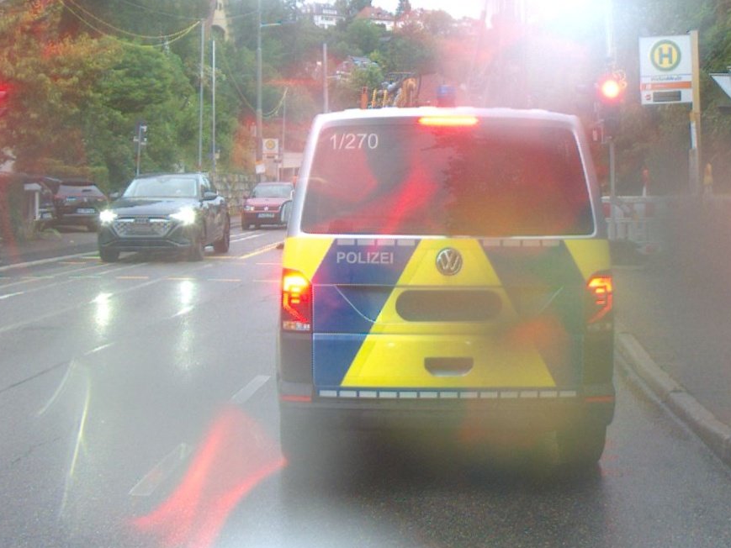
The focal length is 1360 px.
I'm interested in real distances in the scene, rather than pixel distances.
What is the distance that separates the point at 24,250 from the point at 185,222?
4.89 metres

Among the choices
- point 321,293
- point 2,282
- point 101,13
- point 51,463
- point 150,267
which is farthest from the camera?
point 101,13

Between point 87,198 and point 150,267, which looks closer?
point 150,267

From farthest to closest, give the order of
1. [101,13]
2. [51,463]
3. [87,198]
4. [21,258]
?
1. [101,13]
2. [87,198]
3. [21,258]
4. [51,463]

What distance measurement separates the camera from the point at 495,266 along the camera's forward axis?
22.9 ft

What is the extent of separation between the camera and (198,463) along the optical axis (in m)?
7.79

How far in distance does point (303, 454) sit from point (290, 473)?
13 centimetres

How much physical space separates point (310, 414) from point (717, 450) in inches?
102

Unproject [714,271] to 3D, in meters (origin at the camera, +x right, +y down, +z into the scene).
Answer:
(4.85, -0.03, 18.72)

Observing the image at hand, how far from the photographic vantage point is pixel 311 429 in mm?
7113

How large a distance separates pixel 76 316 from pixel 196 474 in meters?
8.78

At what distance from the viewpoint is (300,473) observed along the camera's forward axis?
6.93 metres

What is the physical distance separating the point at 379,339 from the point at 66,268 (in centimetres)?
1761

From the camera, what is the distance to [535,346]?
700cm

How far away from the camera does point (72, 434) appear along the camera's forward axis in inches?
343

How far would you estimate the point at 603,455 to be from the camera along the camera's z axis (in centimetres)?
697

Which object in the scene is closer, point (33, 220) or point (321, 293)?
point (321, 293)

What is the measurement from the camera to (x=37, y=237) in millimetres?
32231

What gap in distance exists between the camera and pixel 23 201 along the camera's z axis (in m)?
31.2

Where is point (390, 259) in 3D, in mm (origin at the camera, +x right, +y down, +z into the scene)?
(130, -72, 7023)

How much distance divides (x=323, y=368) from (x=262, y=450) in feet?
4.32

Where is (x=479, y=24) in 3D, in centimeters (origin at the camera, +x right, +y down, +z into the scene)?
(484, -1006, 5692)
